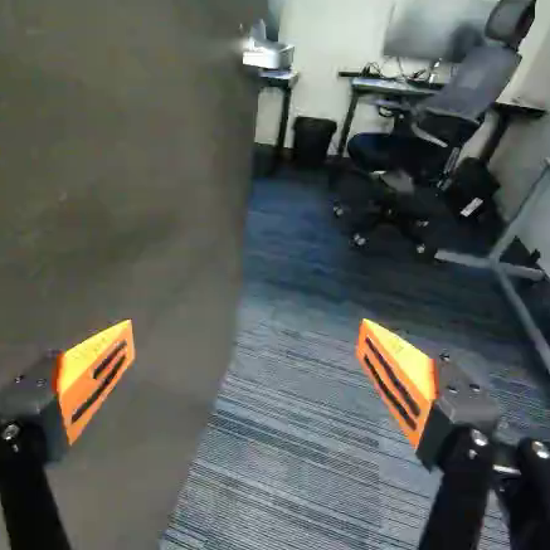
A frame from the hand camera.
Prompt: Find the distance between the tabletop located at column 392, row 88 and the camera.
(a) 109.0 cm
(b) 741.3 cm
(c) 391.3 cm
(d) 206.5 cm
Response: (d)

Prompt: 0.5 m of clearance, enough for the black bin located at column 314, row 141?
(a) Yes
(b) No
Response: (a)

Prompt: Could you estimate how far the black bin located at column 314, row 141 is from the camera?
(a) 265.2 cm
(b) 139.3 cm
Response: (a)

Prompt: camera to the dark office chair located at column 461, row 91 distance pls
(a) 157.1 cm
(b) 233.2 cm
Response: (a)

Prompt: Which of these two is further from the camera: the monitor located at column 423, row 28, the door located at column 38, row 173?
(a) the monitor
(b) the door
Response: (a)

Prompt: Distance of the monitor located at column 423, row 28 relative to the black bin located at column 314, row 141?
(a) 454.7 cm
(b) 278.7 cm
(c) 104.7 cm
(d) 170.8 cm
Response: (c)

